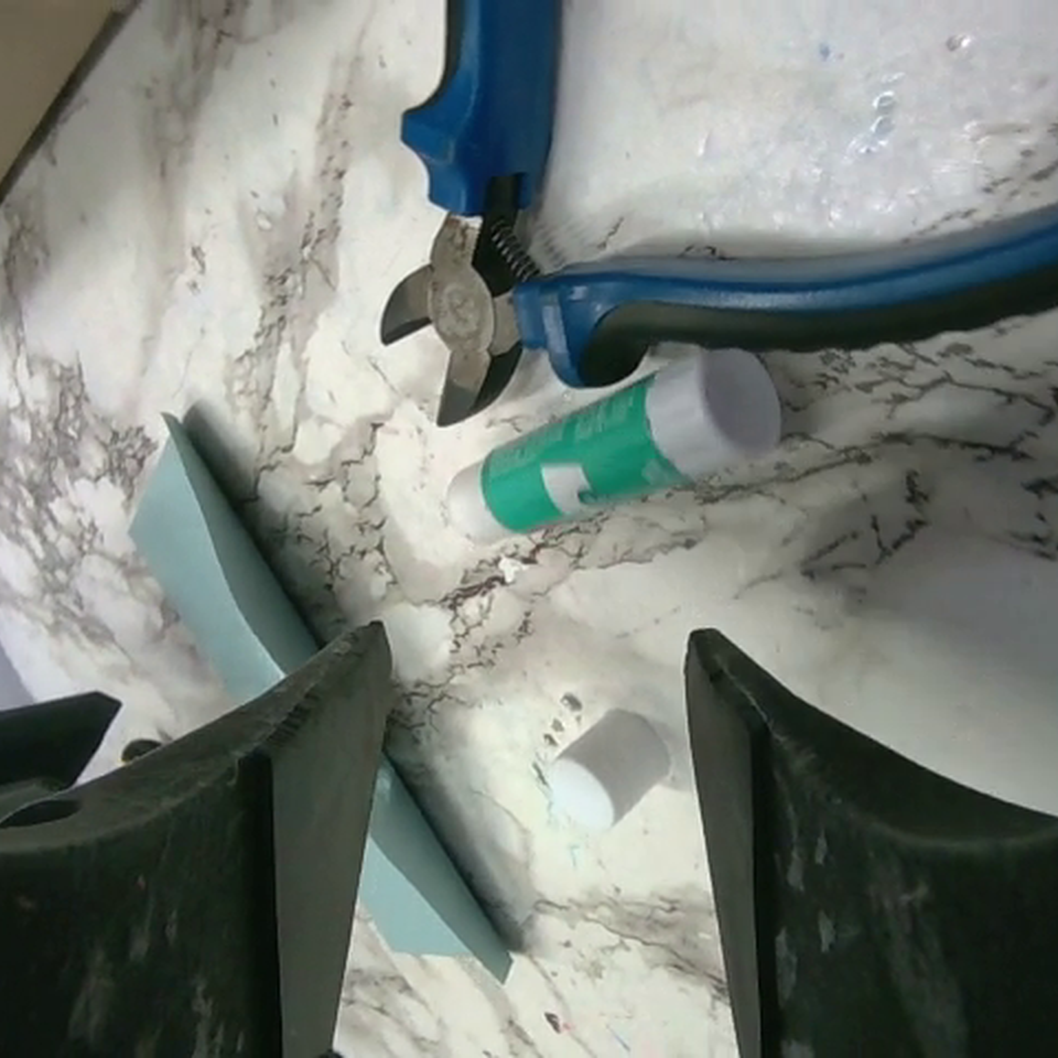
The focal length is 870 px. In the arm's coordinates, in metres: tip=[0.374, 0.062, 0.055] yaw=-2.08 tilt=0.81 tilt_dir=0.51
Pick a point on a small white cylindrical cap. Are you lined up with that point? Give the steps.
Small white cylindrical cap: pixel (607, 768)
Going straight down, the gripper lands at: (667, 563)
Gap right in the image ≈ -0.004 m
Gap up in the image ≈ -0.046 m
Image right, in the arm's axes = (cos(yaw), sin(yaw)) = (cos(-2.08), sin(-2.08)) = (-0.487, -0.873)
Image up, in the arm's axes = (-sin(yaw), cos(yaw)) = (0.873, -0.487)
Move = gap right · image right + gap up · image up = -0.004 · (-0.487, -0.873) + (-0.046) · (0.873, -0.487) = (-0.038, 0.026) m
Target = tip + move = (0.374, 0.062) + (-0.038, 0.026) = (0.336, 0.088) m
Length of the move = √((-0.038)² + 0.026²) = 0.046 m
Lined up (within 0.02 m)? 0.046 ≥ 0.02, so no
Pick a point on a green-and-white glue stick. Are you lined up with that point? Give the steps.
Green-and-white glue stick: pixel (618, 441)
Going straight down, the gripper lands at: (667, 563)
Gap right in the image ≈ 0.005 m (measured parallel to the ground, though from here the point appears left of the landing spot)
Gap up in the image ≈ 0.035 m
Image right, in the arm's axes = (cos(yaw), sin(yaw)) = (cos(-2.08), sin(-2.08)) = (-0.487, -0.873)
Image up, in the arm's axes = (-sin(yaw), cos(yaw)) = (0.873, -0.487)
Move = gap right · image right + gap up · image up = 0.005 · (-0.487, -0.873) + 0.035 · (0.873, -0.487) = (0.028, -0.021) m
Target = tip + move = (0.374, 0.062) + (0.028, -0.021) = (0.402, 0.041) m
Length of the move = √(0.028² + (-0.021)²) = 0.035 m
Lined up (within 0.02 m)? 0.035 ≥ 0.02, so no
